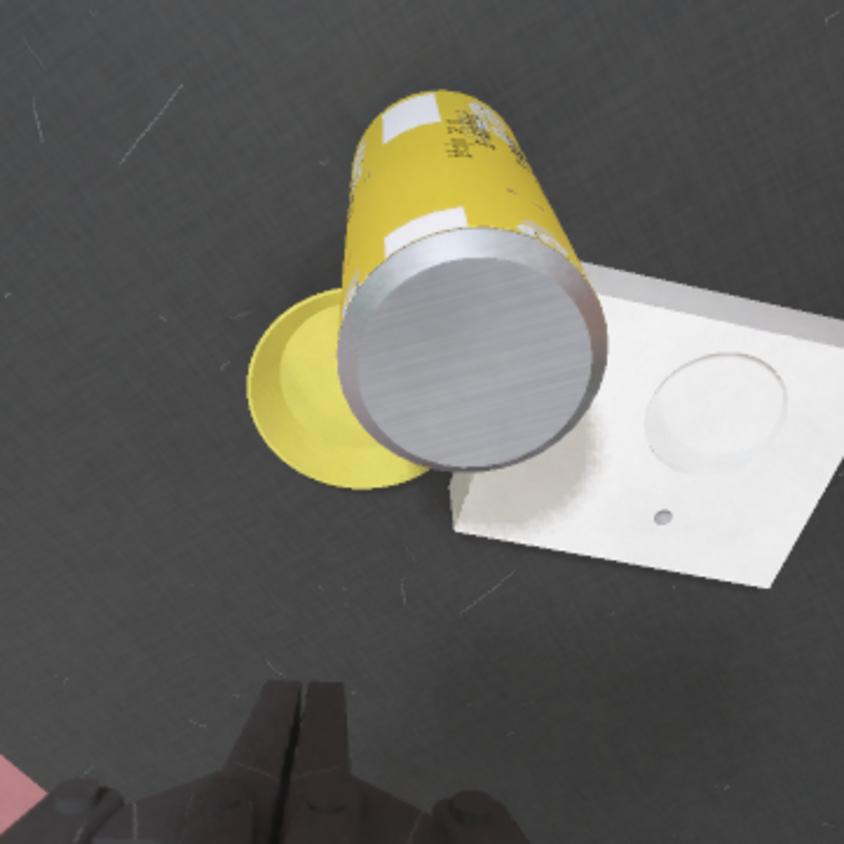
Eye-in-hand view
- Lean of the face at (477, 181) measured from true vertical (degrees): 0 degrees
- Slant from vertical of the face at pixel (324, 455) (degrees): 38 degrees
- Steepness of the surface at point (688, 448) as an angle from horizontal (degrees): 0 degrees
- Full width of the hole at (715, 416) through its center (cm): 4.7 cm
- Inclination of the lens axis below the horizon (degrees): 60 degrees
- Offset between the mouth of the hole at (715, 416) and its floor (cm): 0.5 cm
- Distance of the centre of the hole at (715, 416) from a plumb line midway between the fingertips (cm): 12.9 cm
